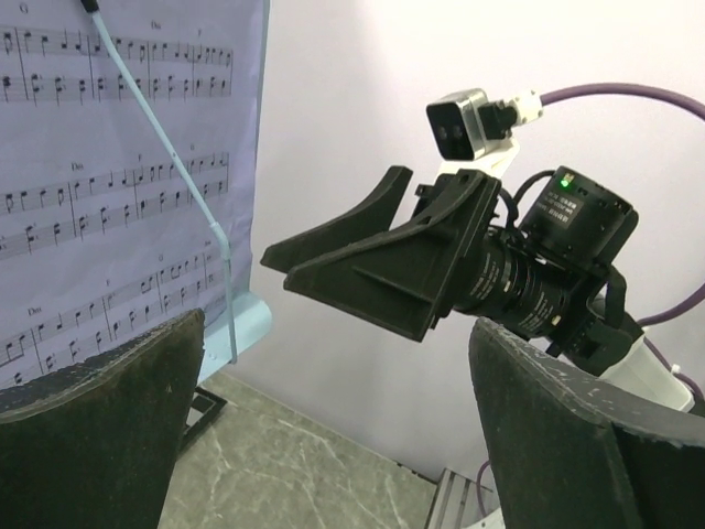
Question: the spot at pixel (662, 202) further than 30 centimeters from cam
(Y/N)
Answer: Y

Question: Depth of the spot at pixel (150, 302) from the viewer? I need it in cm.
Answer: 24.4 centimeters

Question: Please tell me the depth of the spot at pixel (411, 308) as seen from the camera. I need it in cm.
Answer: 27.3 centimeters

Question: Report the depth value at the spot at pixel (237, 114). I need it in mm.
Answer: 257 millimeters

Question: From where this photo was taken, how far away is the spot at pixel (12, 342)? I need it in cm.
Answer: 18.4 centimeters

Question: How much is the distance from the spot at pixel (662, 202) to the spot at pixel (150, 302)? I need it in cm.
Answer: 69.5 centimeters

